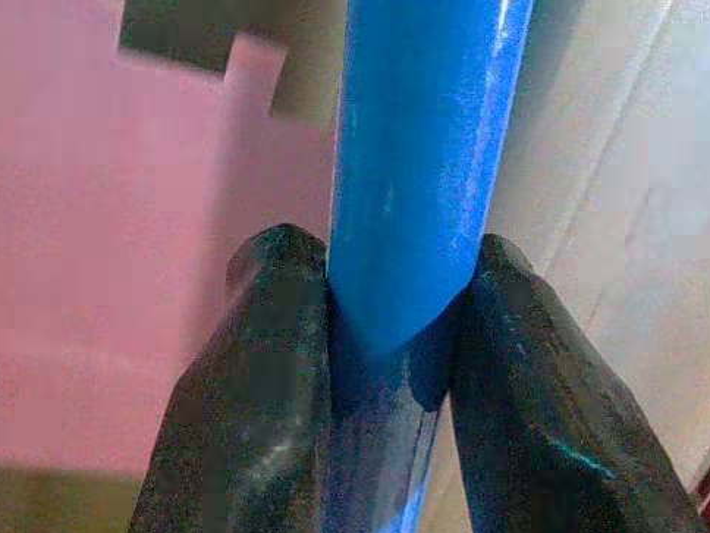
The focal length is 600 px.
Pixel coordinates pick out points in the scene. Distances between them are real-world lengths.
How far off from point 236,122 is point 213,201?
0.198 ft

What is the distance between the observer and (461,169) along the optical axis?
2.70 inches

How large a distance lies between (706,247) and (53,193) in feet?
1.31

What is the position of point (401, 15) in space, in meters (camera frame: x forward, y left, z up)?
(0.062, -0.005, 0.027)

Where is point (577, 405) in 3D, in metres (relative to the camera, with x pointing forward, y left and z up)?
(0.062, -0.023, -0.014)

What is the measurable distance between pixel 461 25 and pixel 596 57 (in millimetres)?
399

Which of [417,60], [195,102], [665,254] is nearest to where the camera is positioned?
[417,60]

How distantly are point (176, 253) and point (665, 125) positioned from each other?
1.095 ft

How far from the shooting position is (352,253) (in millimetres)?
75

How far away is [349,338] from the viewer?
0.08m

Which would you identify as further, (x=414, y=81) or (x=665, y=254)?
(x=665, y=254)

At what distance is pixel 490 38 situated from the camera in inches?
2.48

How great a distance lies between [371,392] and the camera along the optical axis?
83mm

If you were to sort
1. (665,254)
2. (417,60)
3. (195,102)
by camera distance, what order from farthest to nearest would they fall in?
(195,102) → (665,254) → (417,60)

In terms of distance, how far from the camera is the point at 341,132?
71 mm

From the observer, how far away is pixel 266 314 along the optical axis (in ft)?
0.23

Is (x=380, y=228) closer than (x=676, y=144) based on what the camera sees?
Yes

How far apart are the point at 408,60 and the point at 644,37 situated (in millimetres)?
375

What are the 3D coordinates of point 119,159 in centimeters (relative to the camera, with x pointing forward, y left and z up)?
(39.9, 16.3, 7.4)

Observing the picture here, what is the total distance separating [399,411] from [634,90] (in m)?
0.36

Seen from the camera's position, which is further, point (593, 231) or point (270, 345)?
point (593, 231)

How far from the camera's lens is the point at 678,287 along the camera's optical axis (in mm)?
306

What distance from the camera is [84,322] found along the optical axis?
0.45m
